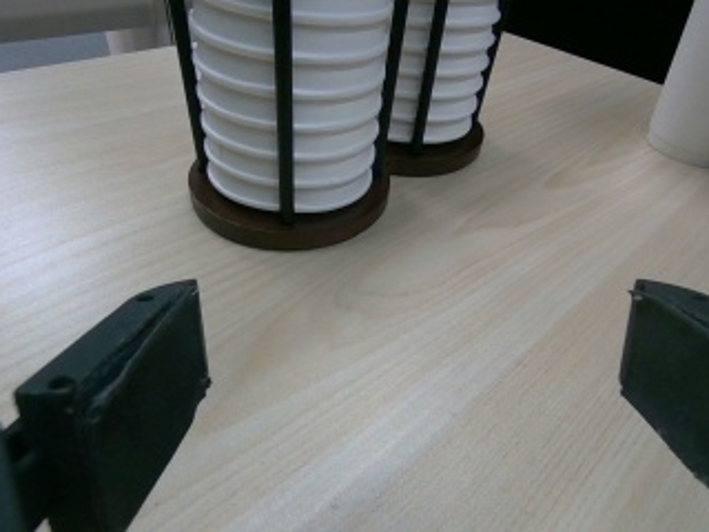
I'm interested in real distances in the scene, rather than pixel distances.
the spot at x=125, y=140 ↔ the spot at x=628, y=417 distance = 30.1 cm
measured distance the spot at x=129, y=258 to the spot at x=167, y=479 = 10.8 cm
viewer distance to the spot at x=129, y=258 = 21.7 cm
the spot at x=371, y=114 distance to camera = 21.8 cm
spatial distance the spot at x=371, y=114 to the spot at x=612, y=369 = 15.0 cm
